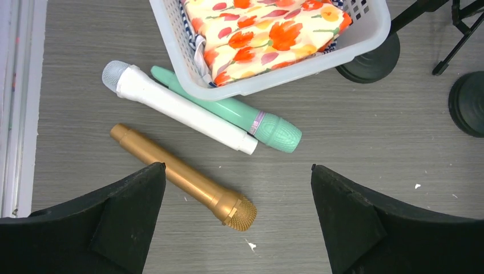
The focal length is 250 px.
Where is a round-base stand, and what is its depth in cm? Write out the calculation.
Location: (372, 65)
Edge pixels: (348, 79), (399, 49)
Span in pixels = sqrt((399 - 348)^2 + (79 - 49)^2) = 59 px
Physical span: about 9.7 cm
Distance from the camera = focal length * physical span / span in pixels = 250 * 9.7 / 59 = 41.1 cm
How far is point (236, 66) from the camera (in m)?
0.312
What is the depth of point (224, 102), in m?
0.348
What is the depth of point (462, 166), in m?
0.399
